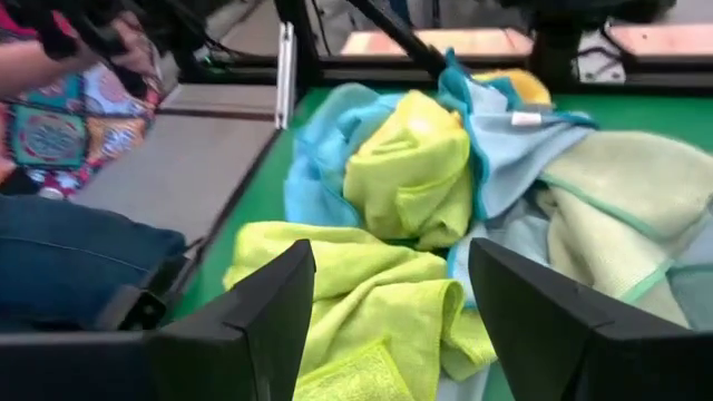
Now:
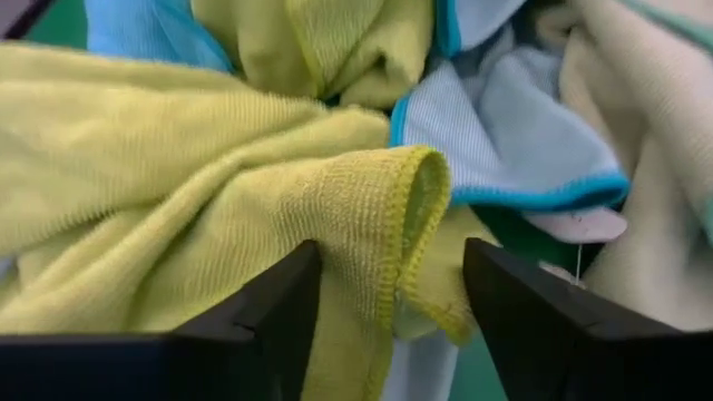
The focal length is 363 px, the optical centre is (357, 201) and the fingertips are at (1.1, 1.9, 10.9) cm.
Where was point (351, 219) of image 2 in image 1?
[421, 307]
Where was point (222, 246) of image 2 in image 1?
[367, 320]
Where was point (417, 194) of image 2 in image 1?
[450, 298]
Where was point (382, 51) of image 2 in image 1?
[442, 221]
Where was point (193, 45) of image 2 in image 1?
[340, 208]
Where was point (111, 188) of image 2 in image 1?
[318, 293]
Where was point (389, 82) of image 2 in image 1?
[447, 235]
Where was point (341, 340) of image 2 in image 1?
[418, 362]
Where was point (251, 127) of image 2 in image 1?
[378, 262]
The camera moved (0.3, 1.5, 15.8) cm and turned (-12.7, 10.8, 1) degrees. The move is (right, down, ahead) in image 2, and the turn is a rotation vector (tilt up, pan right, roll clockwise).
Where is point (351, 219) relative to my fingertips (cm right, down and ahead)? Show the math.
Match in image 1: (421, 307)
Lens distortion: small
Corrected for the turn = (421, 307) rotated by (12.7, -10.8, -1) degrees = (352, 222)
Shift in y = 222 - 219 = 3 px, too small to triangulate
Estimated depth ≈ 9.4 cm
Right of the camera = (x - centre x) * depth / focal length = (351 - 357) * 9.4 / 363 = -0.2 cm
Down from the camera = (y - centre y) * depth / focal length = (219 - 201) * 9.4 / 363 = 0.5 cm
Offset = (right, down, depth) - fingertips = (-0.2, 0.5, 9.4) - (1.1, 1.9, 10.9) = (-1.3, -1.4, -1.5) cm
If I closed now, would that point be between the fingertips? no
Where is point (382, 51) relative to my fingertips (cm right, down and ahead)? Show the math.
Match in image 1: (442, 221)
Lens distortion: small
Corrected for the turn = (442, 221) rotated by (12.7, -10.8, -1) degrees = (372, 139)
Shift in y = 139 - 51 = 88 px
Pixels from centre = 139 - 201 = -62 px
Depth = (focal length * move down - pixels from centre * move ahead) / shift = (363 * 1.5 - (-62) * 15.8) / 88 = (544.5 - (-979.6)) / 88 = 1524.1 / 88 = 17.3 cm
Right of the camera = (x - centre x) * depth / focal length = (382 - 357) * 17.3 / 363 = 1.2 cm
Down from the camera = (y - centre y) * depth / focal length = (51 - 201) * 17.3 / 363 = -7.1 cm
Offset = (right, down, depth) - fingertips = (1.2, -7.1, 17.3) - (1.1, 1.9, 10.9) = (0.1, -9.0, 6.4) cm
If I closed now, would that point be between the fingertips? no
